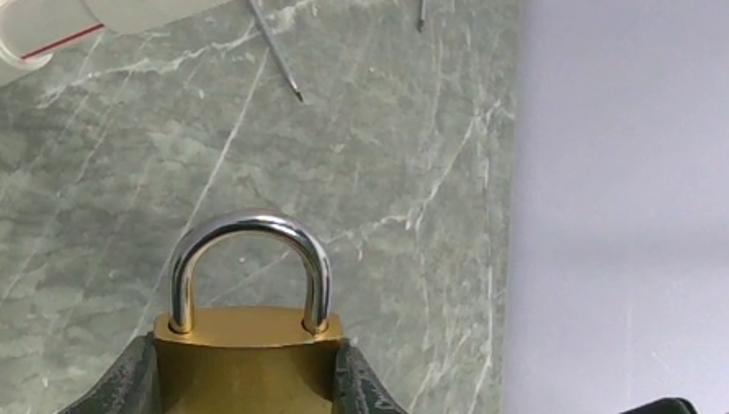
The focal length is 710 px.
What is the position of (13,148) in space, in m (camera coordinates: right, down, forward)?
(-0.174, -0.030, 0.338)

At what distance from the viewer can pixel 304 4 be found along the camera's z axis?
21.00 inches

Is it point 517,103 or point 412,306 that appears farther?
point 517,103

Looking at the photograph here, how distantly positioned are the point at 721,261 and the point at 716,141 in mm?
120

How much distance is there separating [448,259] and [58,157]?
0.40 m

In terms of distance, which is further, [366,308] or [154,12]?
[366,308]

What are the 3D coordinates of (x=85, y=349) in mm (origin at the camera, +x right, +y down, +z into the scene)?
(-148, 75, 357)

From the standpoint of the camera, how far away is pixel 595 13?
0.86 m

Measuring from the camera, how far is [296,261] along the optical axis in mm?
500

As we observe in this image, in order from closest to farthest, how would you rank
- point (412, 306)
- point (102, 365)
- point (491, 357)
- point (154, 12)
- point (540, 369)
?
point (154, 12), point (102, 365), point (412, 306), point (491, 357), point (540, 369)

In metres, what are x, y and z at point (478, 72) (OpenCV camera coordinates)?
(0.112, -0.134, 0.748)

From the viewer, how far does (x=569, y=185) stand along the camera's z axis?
820 mm

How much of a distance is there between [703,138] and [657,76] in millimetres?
87

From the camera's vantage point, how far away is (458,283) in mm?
682

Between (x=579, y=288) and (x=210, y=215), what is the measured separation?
0.48 metres

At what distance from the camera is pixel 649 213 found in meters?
0.76

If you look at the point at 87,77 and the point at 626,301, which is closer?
the point at 87,77

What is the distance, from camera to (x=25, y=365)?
32.8 cm

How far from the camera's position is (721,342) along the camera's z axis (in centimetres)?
69.0

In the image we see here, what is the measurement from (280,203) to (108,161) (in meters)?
0.14

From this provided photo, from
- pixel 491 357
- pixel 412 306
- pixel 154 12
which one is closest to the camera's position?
pixel 154 12

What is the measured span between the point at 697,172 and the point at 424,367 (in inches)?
13.70

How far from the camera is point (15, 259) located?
332 mm
